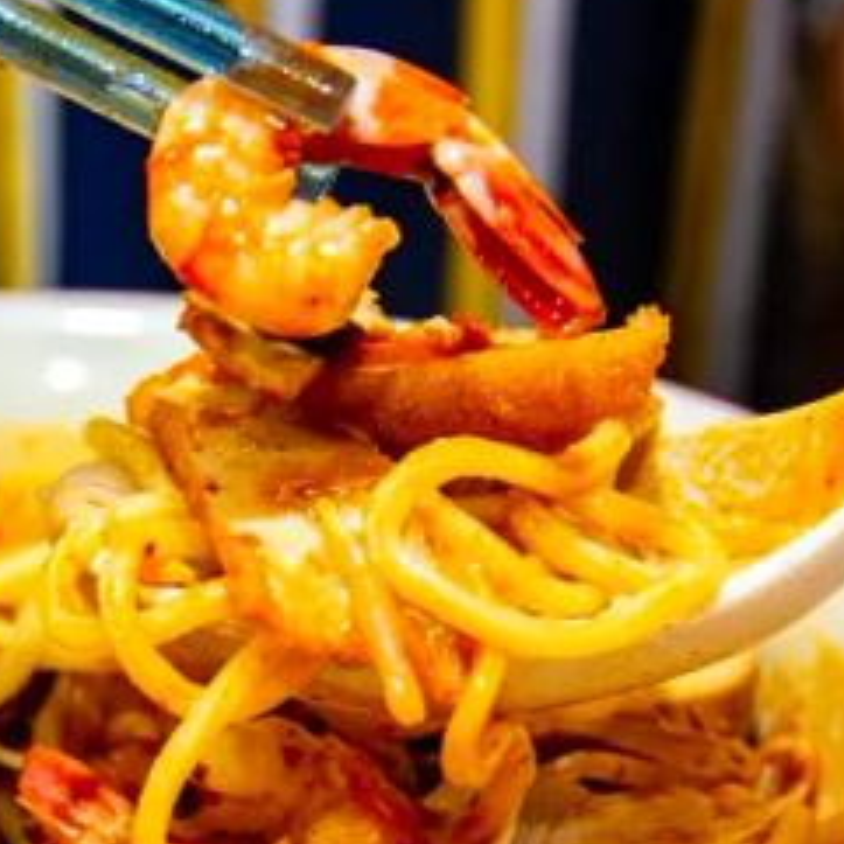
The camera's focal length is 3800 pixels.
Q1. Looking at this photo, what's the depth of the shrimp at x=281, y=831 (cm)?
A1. 36.8 centimeters from the camera.

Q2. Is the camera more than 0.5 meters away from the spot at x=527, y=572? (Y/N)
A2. N

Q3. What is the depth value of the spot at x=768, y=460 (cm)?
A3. That's 38.4 centimeters.

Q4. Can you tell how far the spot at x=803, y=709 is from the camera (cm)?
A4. The spot at x=803, y=709 sits about 41.1 centimeters away.

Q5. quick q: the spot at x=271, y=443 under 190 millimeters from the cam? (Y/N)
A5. N

